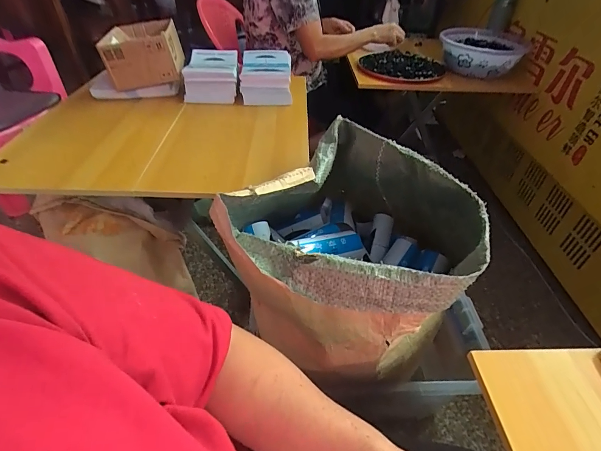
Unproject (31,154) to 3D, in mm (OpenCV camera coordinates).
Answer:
(-830, -219, 1051)

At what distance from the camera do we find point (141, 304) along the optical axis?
0.731 ft

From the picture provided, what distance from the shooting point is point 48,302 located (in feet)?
0.526

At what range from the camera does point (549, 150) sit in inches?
45.36

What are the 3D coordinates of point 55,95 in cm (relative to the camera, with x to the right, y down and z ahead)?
(-92.6, -48.9, 128.6)

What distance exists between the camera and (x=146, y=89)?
83.0cm

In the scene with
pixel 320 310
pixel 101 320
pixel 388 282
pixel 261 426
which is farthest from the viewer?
pixel 320 310

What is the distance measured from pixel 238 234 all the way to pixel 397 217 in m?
0.332

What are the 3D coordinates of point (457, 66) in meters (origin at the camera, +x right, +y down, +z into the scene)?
(0.551, -0.560, 1.198)

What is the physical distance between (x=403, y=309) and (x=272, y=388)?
15.5 centimetres

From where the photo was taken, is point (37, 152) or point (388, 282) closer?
point (388, 282)

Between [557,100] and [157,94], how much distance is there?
1.211 m

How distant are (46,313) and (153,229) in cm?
57.2

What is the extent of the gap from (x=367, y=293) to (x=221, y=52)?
0.836m

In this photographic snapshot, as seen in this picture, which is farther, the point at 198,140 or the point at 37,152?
the point at 37,152

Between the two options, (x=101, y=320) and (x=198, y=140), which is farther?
(x=198, y=140)

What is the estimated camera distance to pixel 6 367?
0.438ft

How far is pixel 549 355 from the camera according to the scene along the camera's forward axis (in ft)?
1.240

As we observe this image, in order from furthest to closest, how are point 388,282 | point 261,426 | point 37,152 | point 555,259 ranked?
point 555,259, point 37,152, point 388,282, point 261,426

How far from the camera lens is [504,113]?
151.4cm

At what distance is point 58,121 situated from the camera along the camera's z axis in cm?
99.8

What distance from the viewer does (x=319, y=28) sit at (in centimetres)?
127.5

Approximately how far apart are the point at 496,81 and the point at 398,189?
1025 millimetres
